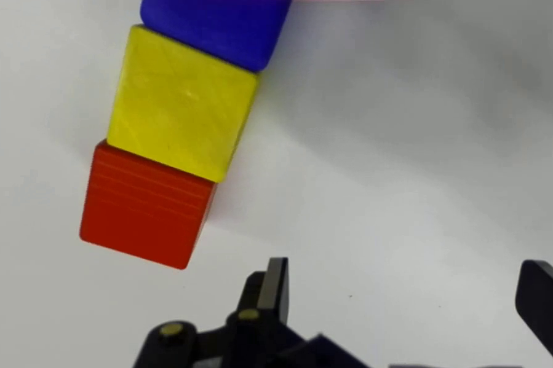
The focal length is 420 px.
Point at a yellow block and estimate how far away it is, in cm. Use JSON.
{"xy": [184, 97], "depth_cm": 16.6}
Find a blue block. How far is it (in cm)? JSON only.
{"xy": [230, 28], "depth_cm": 15.6}
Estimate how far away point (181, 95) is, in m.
0.166
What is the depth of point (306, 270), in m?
0.267
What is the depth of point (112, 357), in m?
0.292
